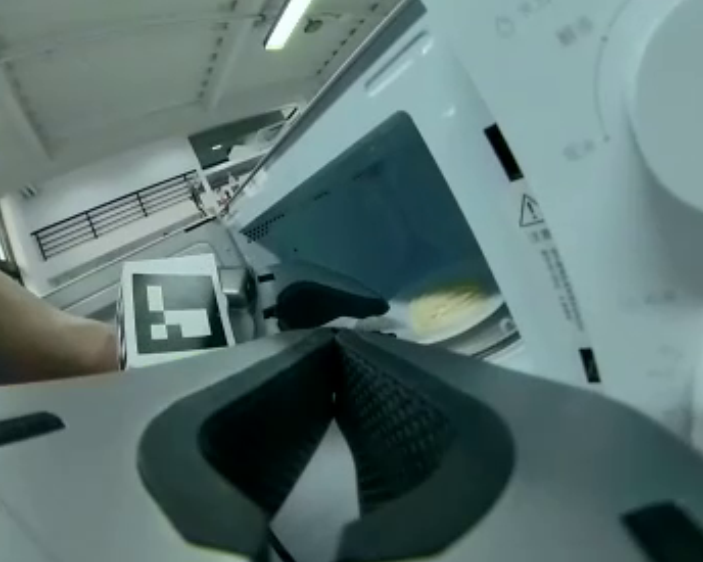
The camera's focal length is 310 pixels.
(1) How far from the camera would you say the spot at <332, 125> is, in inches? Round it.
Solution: That's 6 in.
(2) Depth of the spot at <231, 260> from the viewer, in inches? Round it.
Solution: Its depth is about 13 in.
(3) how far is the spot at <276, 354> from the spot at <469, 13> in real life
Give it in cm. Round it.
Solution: roughly 10 cm
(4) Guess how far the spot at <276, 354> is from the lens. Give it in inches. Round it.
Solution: It's 4 in away.
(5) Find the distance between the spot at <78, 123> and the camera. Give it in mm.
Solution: The spot at <78, 123> sits about 2097 mm away.
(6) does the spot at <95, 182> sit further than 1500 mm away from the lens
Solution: yes
